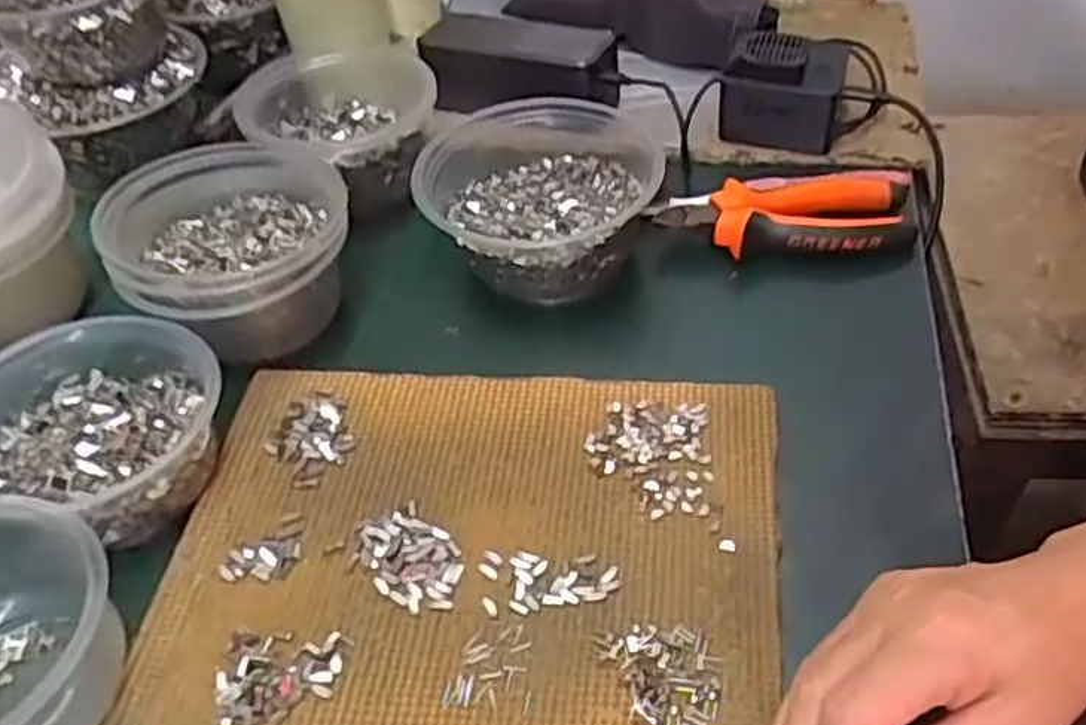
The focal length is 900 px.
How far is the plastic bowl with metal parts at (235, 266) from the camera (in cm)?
48.2
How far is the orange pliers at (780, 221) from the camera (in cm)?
55.0
